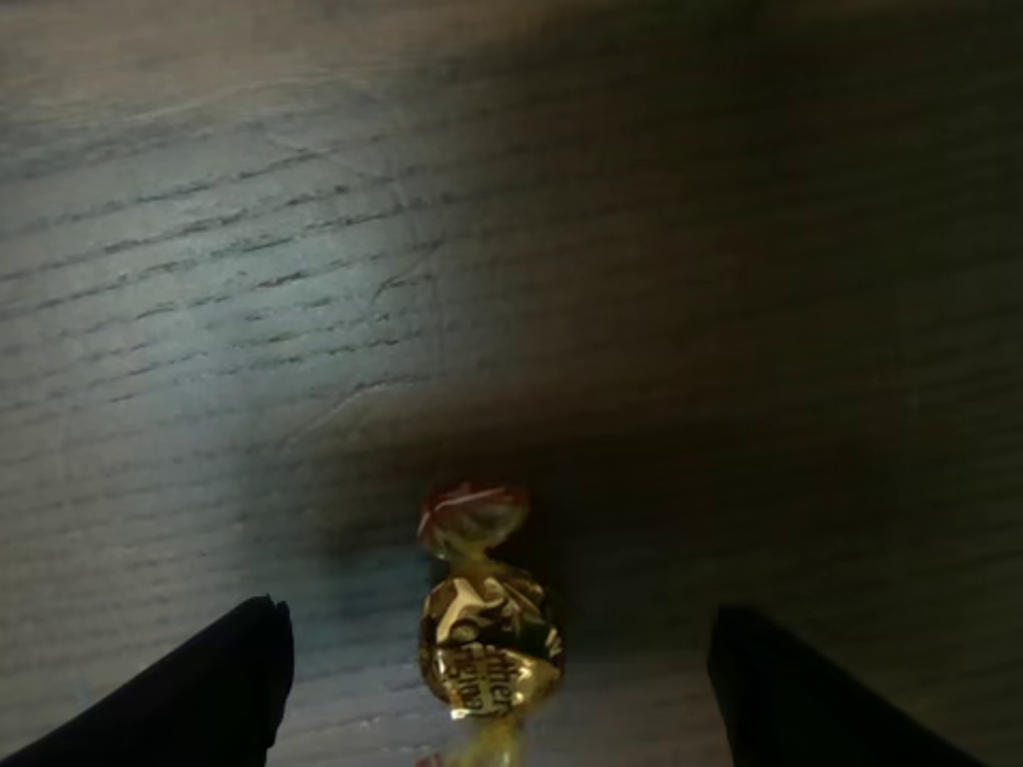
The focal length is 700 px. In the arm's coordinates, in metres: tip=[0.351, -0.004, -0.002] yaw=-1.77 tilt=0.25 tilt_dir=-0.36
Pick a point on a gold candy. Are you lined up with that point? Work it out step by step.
Gold candy: at (486, 627)
Spot straight below the gripper: (511, 597)
Gap right in the image ≈ -0.003 m
Gap up in the image ≈ -0.004 m
Image right, in the arm's axes = (cos(yaw), sin(yaw)) = (cos(-1.77), sin(-1.77)) = (-0.198, -0.980)
Image up, in the arm's axes = (-sin(yaw), cos(yaw)) = (0.980, -0.198)
Move = gap right * image right + gap up * image up = -0.003 * (-0.198, -0.980) + (-0.004) * (0.980, -0.198) = (-0.003, 0.004) m
Target = tip + move = (0.351, -0.004) + (-0.003, 0.004) = (0.348, 0.000) m
Length of the move = sqrt((-0.003)^2 + 0.004^2) = 0.005 m
Lined up (within 0.02 m)? 0.005 < 0.02, so yes
